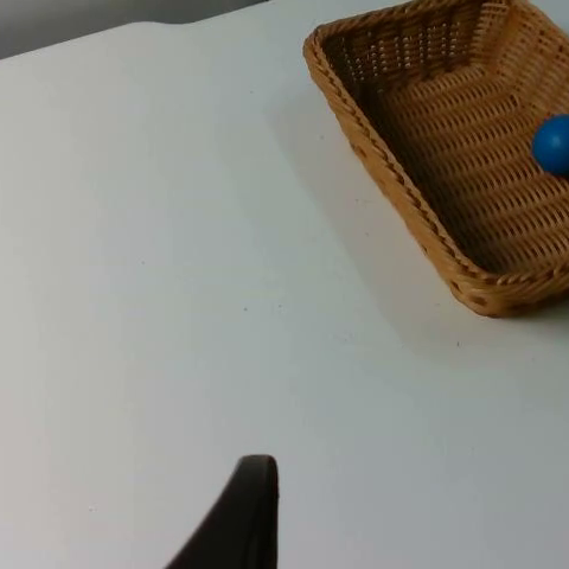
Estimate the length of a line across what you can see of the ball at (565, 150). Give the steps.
Actual span ≈ 4.3 cm
Endpoints: (565, 115), (565, 176)
Span in the image = 176 - 115 = 61 px
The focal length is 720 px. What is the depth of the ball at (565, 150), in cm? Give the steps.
Distance from the camera = focal length · actual span / span in the image = 720 · 4.3 / 61 = 50.8 cm
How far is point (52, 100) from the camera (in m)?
0.629
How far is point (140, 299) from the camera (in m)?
0.488
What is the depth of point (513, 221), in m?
0.514
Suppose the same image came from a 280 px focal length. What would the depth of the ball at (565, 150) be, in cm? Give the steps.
Distance from the camera = focal length · actual span / span in the image = 280 · 4.3 / 61 = 19.7 cm
